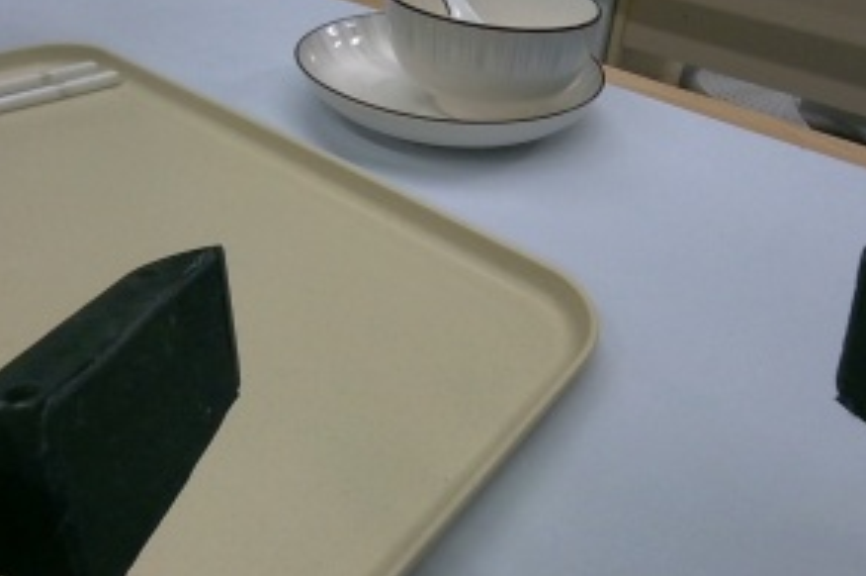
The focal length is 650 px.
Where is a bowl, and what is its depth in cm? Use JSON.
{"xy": [508, 57], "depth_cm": 30.8}
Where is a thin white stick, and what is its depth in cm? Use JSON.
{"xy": [99, 81], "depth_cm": 36.0}
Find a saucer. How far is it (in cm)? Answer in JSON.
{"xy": [348, 60], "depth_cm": 39.5}
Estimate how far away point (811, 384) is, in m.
0.224
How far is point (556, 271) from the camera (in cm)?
24.1
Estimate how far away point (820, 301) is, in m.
0.264
